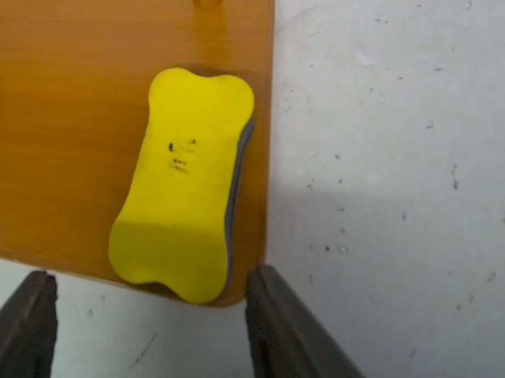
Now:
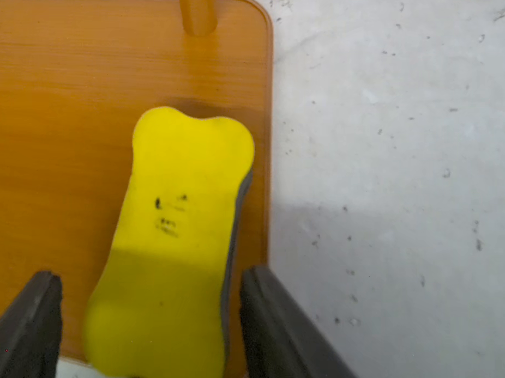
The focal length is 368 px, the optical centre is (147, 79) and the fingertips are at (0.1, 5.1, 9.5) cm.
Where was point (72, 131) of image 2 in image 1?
[94, 94]
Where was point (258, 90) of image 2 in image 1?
[261, 55]
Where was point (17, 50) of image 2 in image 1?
[43, 26]
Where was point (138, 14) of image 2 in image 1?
out of view
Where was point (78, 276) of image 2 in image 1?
[102, 213]
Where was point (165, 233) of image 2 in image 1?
[177, 170]
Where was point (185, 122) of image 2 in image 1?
[194, 80]
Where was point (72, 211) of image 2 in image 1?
[97, 161]
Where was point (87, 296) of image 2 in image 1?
[110, 226]
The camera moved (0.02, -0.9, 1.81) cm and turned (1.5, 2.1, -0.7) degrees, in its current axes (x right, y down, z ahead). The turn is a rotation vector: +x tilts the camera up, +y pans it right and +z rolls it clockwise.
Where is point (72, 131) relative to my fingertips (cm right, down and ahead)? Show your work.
Match in image 1: (94, 94)
Lens distortion: small, but non-square pixels can throw off triangulation
Depth ≈ 14.9 cm
Right of the camera = (x - centre x) × depth / focal length = (72 - 147) × 14.9 / 368 = -3.0 cm
Down from the camera = (y - centre y) × depth / focal length = (131 - 79) × 14.9 / 368 = 2.1 cm
Offset = (right, down, depth) - fingertips = (-3.0, 2.1, 14.9) - (0.1, 5.1, 9.5) = (-3.1, -3.0, 5.4) cm
Is that point where the fingertips would close? no
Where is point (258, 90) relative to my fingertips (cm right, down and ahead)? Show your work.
Match in image 1: (261, 55)
Lens distortion: small, but non-square pixels can throw off triangulation
Depth ≈ 14.3 cm
Right of the camera = (x - centre x) × depth / focal length = (258 - 147) × 14.3 / 368 = 4.3 cm
Down from the camera = (y - centre y) × depth / focal length = (90 - 79) × 14.3 / 368 = 0.4 cm
Offset = (right, down, depth) - fingertips = (4.3, 0.4, 14.3) - (0.1, 5.1, 9.5) = (4.2, -4.7, 4.8) cm
Is that point where the fingertips would close? no
